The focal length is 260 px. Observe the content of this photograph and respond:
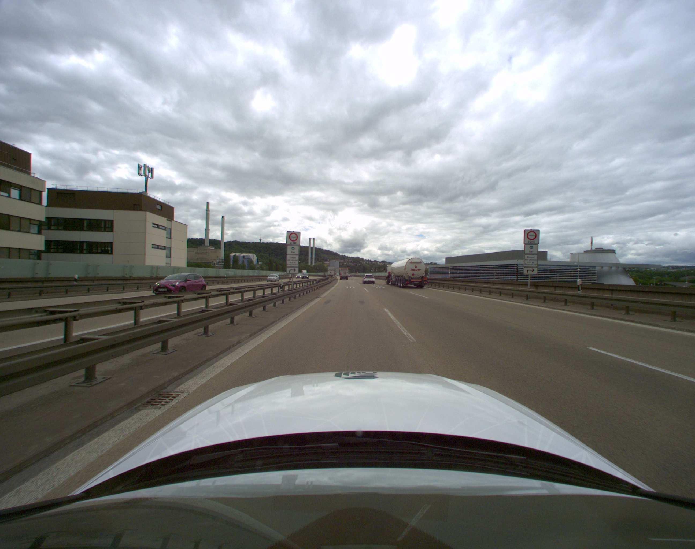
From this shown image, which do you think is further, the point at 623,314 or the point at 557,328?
the point at 623,314

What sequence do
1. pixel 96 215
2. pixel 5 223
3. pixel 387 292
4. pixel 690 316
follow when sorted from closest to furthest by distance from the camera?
pixel 690 316 < pixel 387 292 < pixel 5 223 < pixel 96 215

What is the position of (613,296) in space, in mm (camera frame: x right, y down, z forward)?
(9470, 847, 9442)

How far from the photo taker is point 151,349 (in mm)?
4855

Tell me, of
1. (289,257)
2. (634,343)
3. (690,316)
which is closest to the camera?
(634,343)

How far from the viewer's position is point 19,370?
244 cm

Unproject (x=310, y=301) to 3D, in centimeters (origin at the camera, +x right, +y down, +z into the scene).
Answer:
(-247, 168, 1520)

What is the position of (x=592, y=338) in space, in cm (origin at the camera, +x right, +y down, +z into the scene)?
(571, 153, 619)

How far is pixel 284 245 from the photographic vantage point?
16.1 meters

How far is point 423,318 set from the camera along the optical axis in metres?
9.04

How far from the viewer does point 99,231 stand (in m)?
47.3

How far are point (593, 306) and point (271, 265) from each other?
621 inches

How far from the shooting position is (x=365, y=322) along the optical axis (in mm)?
8681

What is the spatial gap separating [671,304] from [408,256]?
2028 cm

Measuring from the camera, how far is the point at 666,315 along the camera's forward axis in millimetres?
8479

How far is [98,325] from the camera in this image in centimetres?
676

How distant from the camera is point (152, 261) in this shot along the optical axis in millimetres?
50374

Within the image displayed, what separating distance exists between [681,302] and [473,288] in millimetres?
13397

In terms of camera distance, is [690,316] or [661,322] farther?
[690,316]

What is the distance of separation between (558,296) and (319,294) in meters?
14.8

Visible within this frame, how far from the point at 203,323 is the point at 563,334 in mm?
8540

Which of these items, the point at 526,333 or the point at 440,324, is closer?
the point at 526,333

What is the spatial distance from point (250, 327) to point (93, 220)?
2399 inches
